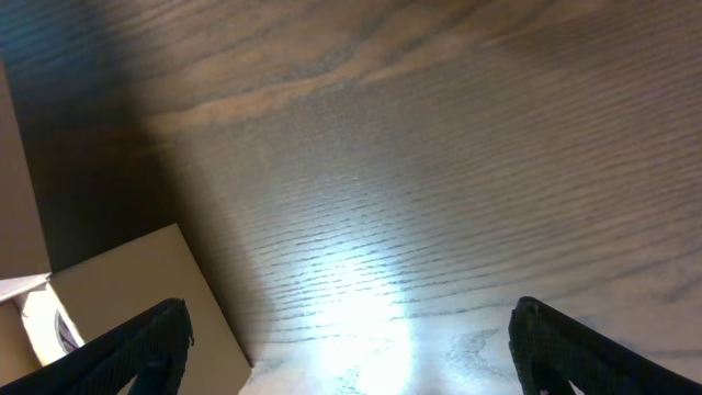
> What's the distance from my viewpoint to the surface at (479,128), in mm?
approximately 215 millimeters
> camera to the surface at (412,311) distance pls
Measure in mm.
approximately 250 millimeters
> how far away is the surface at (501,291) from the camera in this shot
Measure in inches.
approximately 9.3 inches
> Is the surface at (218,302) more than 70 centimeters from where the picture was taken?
no
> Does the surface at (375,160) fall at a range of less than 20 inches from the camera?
yes
